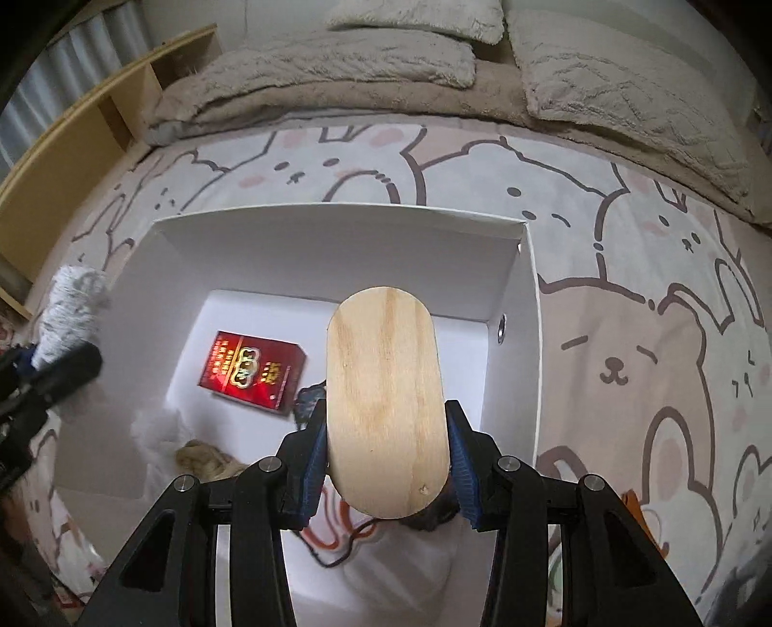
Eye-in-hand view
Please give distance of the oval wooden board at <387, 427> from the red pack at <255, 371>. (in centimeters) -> About 16.0 cm.
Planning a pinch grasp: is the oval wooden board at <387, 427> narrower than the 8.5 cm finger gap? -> yes
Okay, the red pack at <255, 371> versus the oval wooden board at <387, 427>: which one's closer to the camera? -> Should be the oval wooden board.
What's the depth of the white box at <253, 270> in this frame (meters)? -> Close to 0.242 m.
